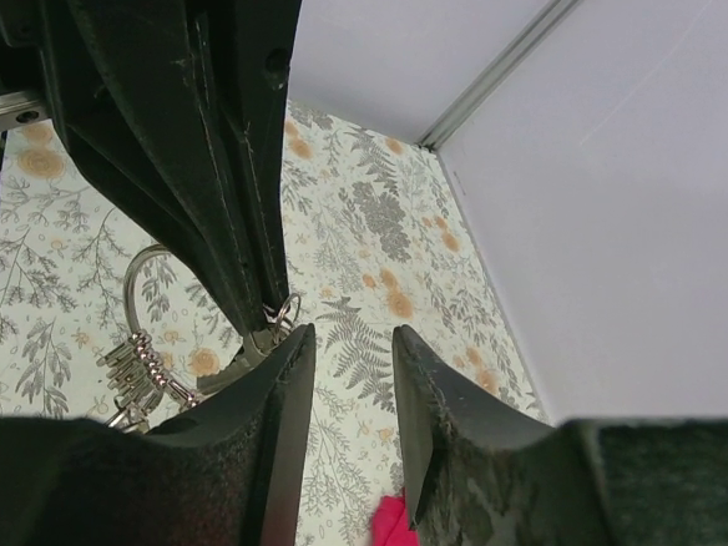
Q: Does point [142, 165] fall at a range of less than 13 in from the camera?
A: Yes.
Q: From the camera's point of view, is point [405, 183] more than 20 in away?
A: Yes.
Q: How far is point [631, 370] from where the picture was taken?
A: 26.9 in.
Q: How far is point [241, 137] from me, looking through this camera?
A: 4.8 in.
Q: Who's closer to the camera, point [419, 200] or point [223, 409]?
A: Point [223, 409].
